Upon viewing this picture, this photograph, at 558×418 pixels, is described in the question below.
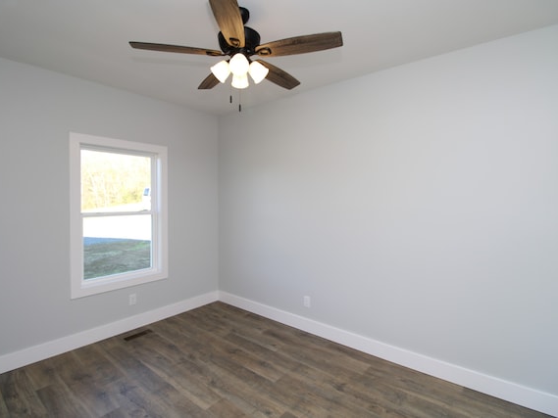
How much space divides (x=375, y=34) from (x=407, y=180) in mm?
1205

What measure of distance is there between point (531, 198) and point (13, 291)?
4.18 m

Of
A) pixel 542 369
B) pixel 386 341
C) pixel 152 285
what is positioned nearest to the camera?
pixel 542 369

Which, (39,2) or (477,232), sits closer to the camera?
(39,2)

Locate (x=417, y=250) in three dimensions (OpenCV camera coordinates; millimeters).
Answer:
(1199, 359, 2589)

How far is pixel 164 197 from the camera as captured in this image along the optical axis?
3.53 meters

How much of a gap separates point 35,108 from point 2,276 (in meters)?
1.51

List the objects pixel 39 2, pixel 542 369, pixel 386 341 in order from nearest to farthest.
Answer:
pixel 39 2, pixel 542 369, pixel 386 341

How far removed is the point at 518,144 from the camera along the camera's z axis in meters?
2.15

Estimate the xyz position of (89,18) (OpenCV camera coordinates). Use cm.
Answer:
(-125, -126, 188)

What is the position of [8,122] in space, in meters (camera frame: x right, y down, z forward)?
(-2.33, -0.74, 2.42)

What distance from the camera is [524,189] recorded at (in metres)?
2.14

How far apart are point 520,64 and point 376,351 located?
2.60m

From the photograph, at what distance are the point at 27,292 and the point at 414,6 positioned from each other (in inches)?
147

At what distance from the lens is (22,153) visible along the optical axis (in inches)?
98.3

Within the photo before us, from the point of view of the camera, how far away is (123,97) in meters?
3.13

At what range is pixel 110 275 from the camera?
3.19 metres

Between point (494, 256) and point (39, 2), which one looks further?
point (494, 256)

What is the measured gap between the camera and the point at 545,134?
2.07 meters

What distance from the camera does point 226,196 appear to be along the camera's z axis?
411cm

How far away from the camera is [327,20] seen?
194 centimetres

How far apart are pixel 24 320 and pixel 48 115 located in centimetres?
188
